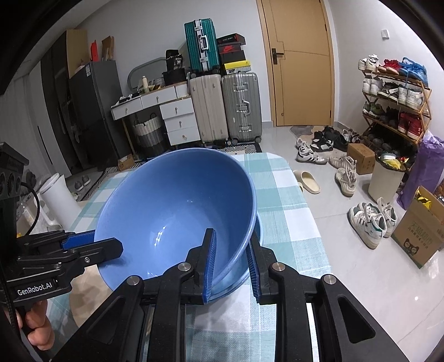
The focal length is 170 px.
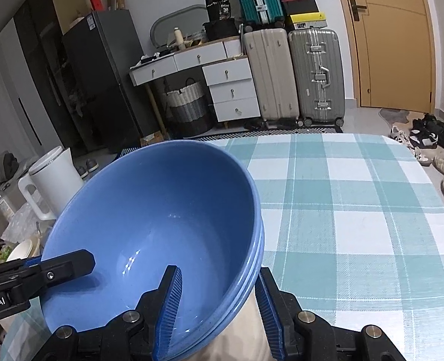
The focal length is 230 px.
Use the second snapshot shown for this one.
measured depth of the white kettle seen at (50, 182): 0.6 meters
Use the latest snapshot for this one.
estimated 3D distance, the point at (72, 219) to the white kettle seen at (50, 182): 0.6 meters
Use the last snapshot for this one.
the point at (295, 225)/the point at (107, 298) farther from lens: the point at (295, 225)
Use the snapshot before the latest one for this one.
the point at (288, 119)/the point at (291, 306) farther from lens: the point at (288, 119)
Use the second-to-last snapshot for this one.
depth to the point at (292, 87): 2.0 meters
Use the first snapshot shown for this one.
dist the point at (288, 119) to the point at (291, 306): 2.7 meters
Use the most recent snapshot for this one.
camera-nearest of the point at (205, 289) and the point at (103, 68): the point at (205, 289)
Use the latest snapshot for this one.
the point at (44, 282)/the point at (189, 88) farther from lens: the point at (189, 88)
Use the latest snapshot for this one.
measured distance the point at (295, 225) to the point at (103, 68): 2.4 meters
